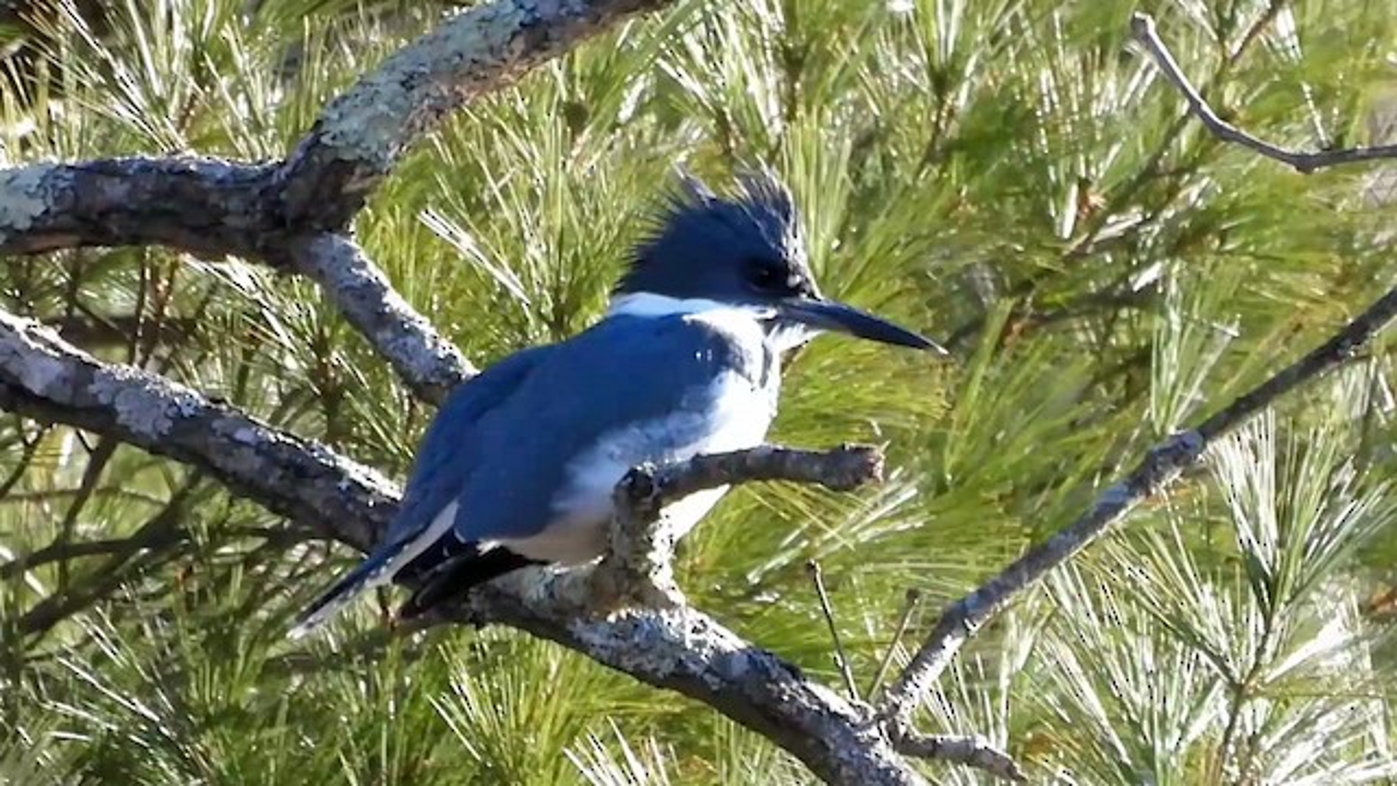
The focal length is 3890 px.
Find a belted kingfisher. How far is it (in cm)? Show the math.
Pixel: (612, 402)
Opposite edges: (291, 632), (802, 245)
Size in pixels = sqrt((802 - 291)^2 + (632 - 245)^2) = 641 px
Real size: about 22.5 cm
Distance = focal length * real size / size in pixels = 3890 * 22.5 / 641 = 136.5 cm
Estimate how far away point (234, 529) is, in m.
1.581
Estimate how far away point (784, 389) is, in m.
1.441
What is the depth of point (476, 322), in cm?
150.2
